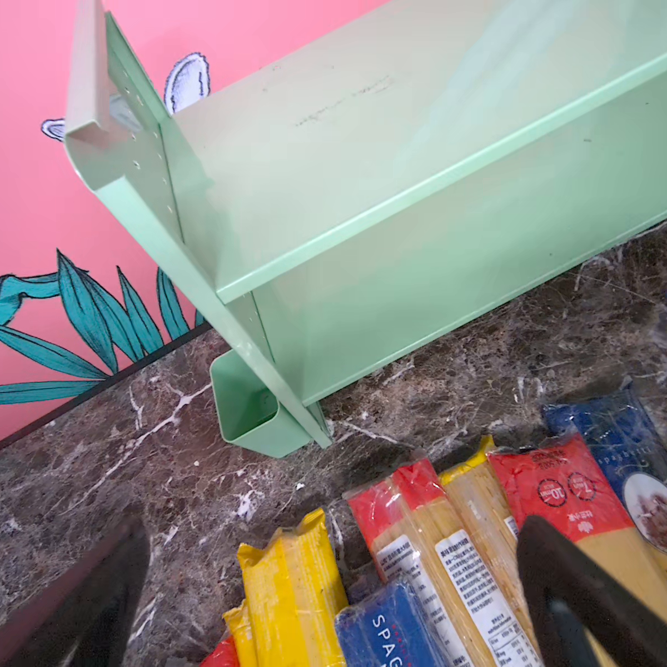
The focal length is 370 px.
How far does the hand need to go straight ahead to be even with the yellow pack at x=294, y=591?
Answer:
0.127 m.
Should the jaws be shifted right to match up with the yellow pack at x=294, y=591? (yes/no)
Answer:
No
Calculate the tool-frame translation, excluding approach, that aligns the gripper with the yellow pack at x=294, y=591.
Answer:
Left by 0.028 m and down by 0.245 m.
